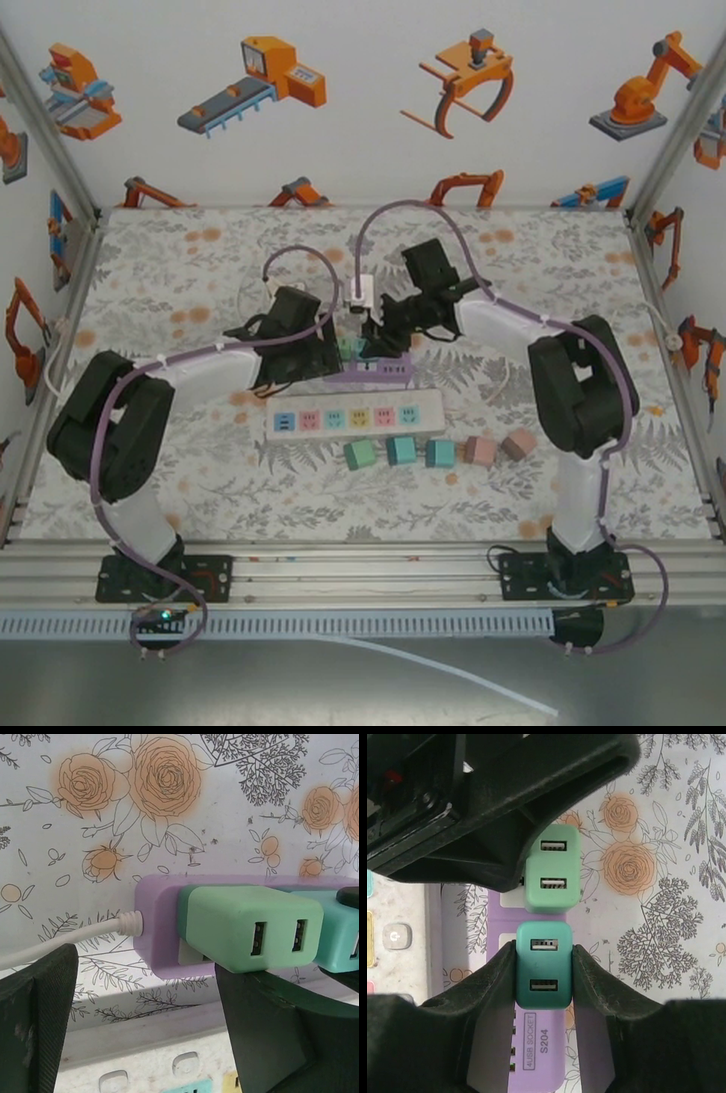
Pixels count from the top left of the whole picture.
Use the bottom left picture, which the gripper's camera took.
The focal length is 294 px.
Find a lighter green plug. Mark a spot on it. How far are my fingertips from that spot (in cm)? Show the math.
Where the fingertips would meet: pixel (144, 951), depth ≈ 14.9 cm
Lighter green plug: pixel (251, 927), depth ≈ 9.7 cm
Ahead = object depth - fingertip depth = 9.7 - 14.9 = -5.2 cm
Right of the fingertips ≈ 3.5 cm
Down from the fingertips ≈ -1.4 cm
Straight-line distance = √(ahead² + right² + down²) = √((-5.2)² + 3.5² + (-1.4)²) = 6.4 cm
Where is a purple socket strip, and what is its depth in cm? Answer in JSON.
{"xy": [158, 930], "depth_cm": 13.4}
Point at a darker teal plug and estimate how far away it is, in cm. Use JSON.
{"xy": [349, 945], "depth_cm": 11.1}
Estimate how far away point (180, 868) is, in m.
0.167
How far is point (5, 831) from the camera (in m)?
0.137
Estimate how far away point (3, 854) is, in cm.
13.9
